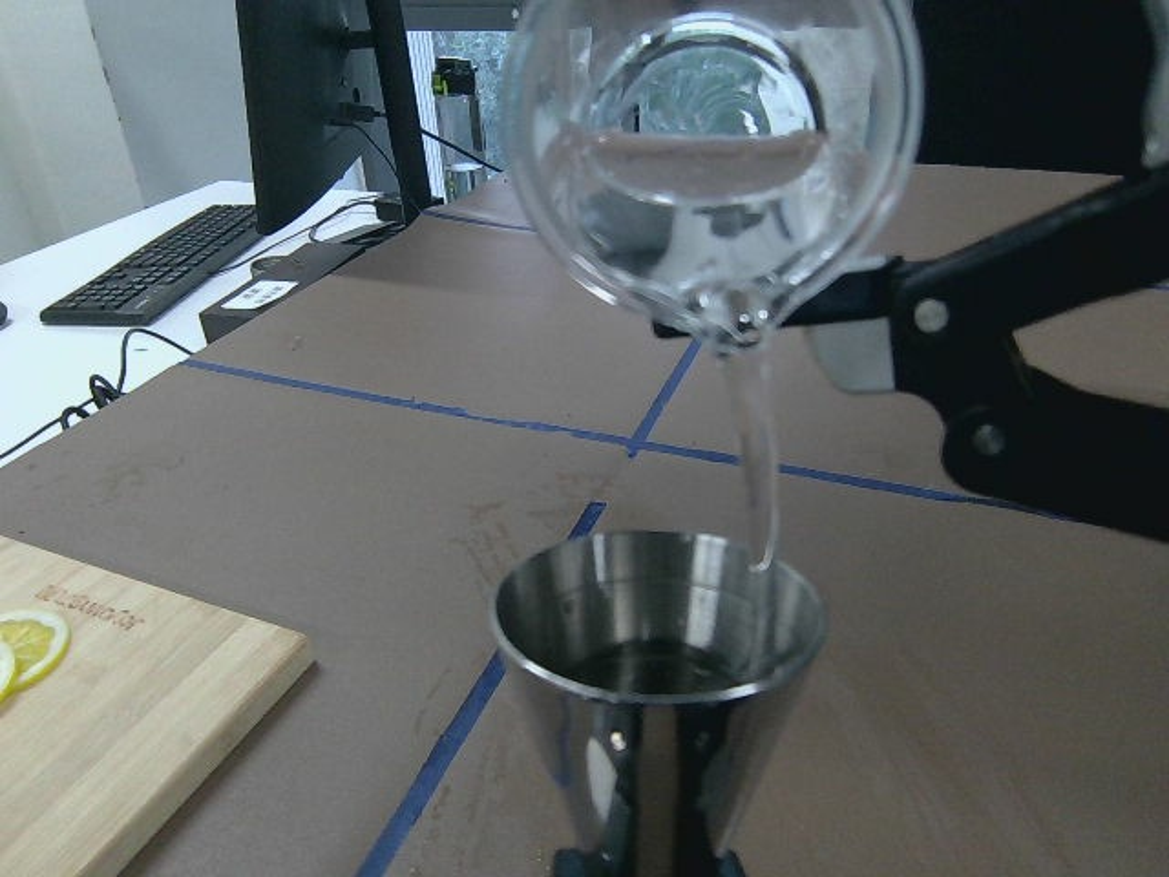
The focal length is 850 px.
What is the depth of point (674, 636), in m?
0.130
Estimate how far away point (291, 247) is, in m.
1.215
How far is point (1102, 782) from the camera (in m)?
0.342
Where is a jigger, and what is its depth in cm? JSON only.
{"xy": [654, 653], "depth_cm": 12.9}
